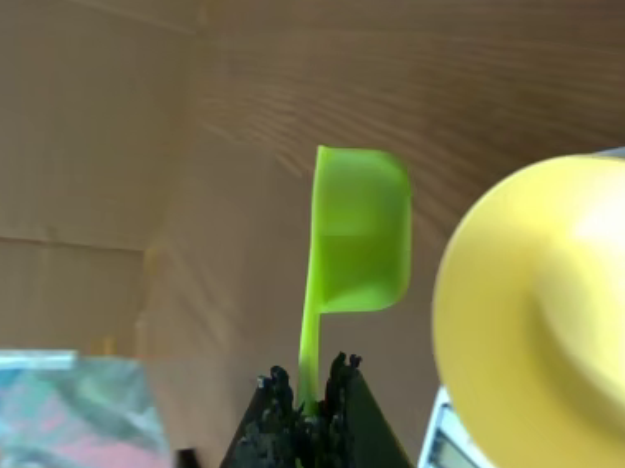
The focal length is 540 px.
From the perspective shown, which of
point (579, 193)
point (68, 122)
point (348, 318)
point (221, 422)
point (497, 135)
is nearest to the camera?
point (579, 193)

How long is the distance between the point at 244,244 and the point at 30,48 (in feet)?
1.504

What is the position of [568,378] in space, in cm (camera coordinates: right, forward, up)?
(10.3, 21.8, -5.8)

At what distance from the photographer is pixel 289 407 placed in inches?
3.41

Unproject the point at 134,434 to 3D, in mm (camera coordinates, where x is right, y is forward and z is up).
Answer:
(-355, 1058, -399)

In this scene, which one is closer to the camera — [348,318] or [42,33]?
[348,318]

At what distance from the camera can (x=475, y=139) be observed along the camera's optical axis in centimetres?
33.6

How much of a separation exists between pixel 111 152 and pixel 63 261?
201 mm

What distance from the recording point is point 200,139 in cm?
80.1

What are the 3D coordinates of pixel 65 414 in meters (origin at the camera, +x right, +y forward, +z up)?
(-0.459, 0.979, -0.335)

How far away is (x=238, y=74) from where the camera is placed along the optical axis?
0.697 m

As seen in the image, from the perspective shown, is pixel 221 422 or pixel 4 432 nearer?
pixel 221 422

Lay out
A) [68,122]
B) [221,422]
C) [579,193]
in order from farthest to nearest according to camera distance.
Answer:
1. [68,122]
2. [221,422]
3. [579,193]

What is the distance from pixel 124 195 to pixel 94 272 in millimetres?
147

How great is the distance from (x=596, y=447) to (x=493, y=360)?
4.8 centimetres

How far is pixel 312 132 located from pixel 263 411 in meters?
0.444

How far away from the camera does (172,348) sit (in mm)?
793

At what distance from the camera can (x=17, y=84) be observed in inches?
30.07

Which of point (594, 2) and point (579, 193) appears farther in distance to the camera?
point (594, 2)

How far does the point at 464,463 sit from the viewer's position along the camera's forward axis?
292 millimetres

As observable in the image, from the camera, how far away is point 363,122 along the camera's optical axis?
442 millimetres

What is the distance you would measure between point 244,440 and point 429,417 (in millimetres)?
292

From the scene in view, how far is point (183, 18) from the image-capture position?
83.6 cm
